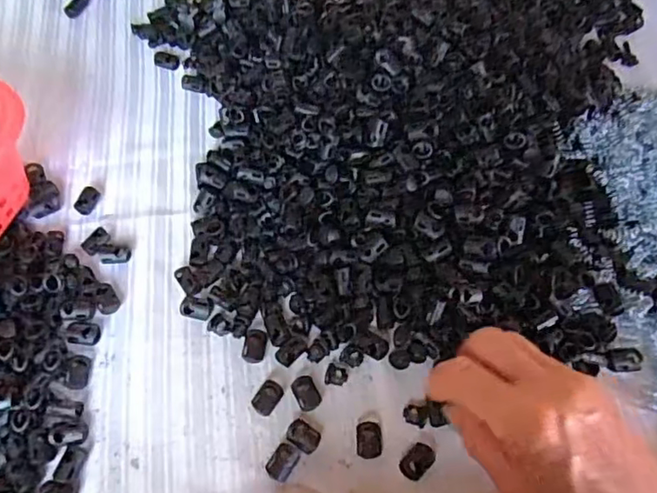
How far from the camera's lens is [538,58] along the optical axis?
16.23 inches

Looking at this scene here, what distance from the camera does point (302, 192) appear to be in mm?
382

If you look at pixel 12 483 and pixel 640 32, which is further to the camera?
pixel 640 32

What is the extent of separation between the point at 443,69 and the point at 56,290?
0.298m

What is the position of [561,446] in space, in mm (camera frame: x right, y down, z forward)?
(102, 87, 256)

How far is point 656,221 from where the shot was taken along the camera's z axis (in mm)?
377

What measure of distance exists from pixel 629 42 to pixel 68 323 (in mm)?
499

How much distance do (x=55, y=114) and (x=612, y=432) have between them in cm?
44.0

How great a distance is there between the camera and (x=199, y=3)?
1.546 ft

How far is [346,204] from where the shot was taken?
1.238ft

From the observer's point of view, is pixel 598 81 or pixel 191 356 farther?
pixel 598 81

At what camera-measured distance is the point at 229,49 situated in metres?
0.443

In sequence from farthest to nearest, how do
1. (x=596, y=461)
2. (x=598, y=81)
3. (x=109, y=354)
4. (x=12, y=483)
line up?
(x=598, y=81) → (x=109, y=354) → (x=12, y=483) → (x=596, y=461)

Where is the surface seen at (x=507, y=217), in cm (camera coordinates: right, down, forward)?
(11.5, -1.9, 37.0)

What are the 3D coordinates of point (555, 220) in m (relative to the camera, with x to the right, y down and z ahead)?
(0.148, -0.017, 0.378)

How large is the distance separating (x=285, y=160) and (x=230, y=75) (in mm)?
95

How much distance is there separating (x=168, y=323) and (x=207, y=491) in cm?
10.7

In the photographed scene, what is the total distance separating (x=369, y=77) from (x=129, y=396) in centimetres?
26.3

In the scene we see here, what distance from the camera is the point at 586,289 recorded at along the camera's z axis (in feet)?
1.210

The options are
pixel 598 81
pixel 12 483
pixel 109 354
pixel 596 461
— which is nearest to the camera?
pixel 596 461

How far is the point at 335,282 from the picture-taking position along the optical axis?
367mm

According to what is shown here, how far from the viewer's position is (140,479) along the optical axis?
0.328m

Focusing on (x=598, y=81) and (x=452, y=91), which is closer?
(x=452, y=91)
